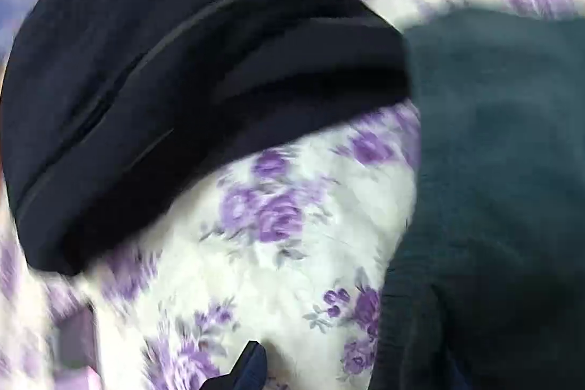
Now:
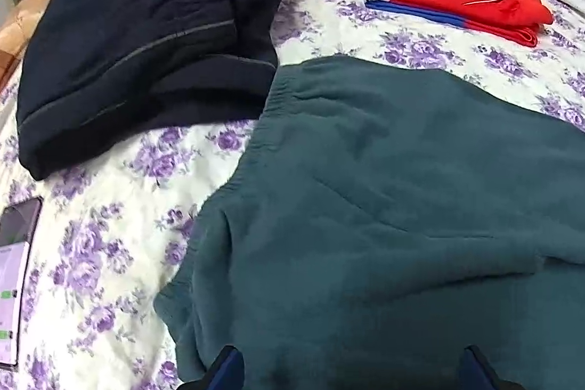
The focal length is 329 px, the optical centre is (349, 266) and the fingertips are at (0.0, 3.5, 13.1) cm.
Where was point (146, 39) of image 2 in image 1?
[174, 19]
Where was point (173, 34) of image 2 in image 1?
[220, 0]
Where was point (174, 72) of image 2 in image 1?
[244, 59]
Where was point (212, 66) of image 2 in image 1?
[305, 36]
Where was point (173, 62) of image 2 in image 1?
[235, 44]
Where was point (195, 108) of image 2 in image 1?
[297, 110]
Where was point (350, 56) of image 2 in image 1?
[471, 8]
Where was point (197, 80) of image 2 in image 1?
[290, 64]
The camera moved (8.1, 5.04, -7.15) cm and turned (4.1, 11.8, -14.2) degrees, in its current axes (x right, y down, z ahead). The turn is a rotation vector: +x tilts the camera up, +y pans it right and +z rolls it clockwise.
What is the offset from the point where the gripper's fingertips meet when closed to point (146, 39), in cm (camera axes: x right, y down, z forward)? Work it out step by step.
Same point in image 1: (174, 19)
Lens distortion: too large to triangulate
Depth ~ 15.7 cm
Right of the camera ~ -14.5 cm
Down from the camera ~ -16.1 cm
Offset = (right, down, depth) - fingertips = (-14.5, -16.1, 15.7) - (0.0, 3.5, 13.1) = (-14.5, -19.6, 2.6) cm
If I closed now, would that point be between the fingertips? no
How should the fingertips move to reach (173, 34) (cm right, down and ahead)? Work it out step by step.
Same point in image 1: (220, 0)
Lens distortion: too large to triangulate
Depth ~ 16.3 cm
Right of the camera ~ -12.4 cm
Down from the camera ~ -16.3 cm
Offset = (right, down, depth) - fingertips = (-12.4, -16.3, 16.3) - (0.0, 3.5, 13.1) = (-12.4, -19.8, 3.2) cm
If I closed now, would that point be between the fingertips? no
